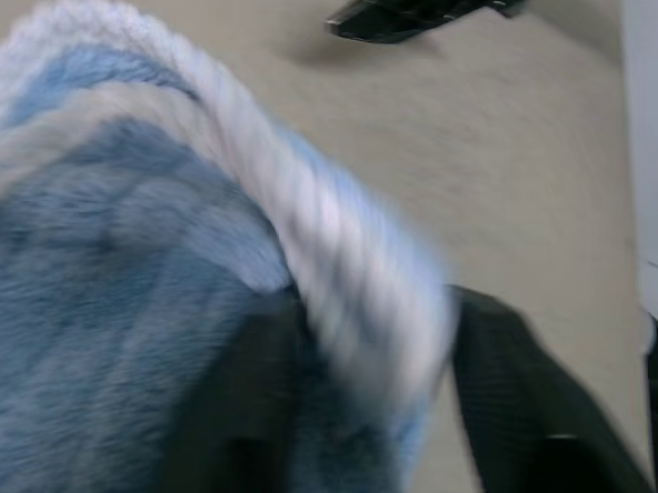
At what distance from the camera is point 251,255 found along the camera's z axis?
0.093 meters

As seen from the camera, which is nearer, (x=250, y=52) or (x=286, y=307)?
(x=286, y=307)

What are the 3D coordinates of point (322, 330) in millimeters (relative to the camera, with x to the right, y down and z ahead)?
(-1, 16, 82)

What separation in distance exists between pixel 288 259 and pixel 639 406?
0.177 meters

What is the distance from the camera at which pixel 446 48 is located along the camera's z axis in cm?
24.4

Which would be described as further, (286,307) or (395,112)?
(395,112)

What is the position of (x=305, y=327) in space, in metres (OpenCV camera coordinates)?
(-0.004, 0.015, 0.081)

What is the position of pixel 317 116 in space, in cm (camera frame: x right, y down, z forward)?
(-0.5, -5.4, 18.1)

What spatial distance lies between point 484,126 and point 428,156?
50 millimetres

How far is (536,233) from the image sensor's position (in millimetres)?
203

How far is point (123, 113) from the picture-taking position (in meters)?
0.106

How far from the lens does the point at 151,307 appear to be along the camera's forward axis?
94 mm

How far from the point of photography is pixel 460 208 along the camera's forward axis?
190 millimetres

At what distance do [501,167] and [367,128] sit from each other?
0.242 feet

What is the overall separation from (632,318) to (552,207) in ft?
0.209

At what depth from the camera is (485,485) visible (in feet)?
0.246

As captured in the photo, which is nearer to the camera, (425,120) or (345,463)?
(345,463)

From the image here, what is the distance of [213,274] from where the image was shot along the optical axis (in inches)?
3.75

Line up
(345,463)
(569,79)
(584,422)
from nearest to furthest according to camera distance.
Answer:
(584,422), (345,463), (569,79)

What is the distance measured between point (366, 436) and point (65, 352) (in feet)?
0.204

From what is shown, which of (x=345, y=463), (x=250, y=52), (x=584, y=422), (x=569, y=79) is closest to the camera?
(x=584, y=422)

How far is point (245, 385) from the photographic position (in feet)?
0.218

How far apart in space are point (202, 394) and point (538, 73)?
0.288 meters
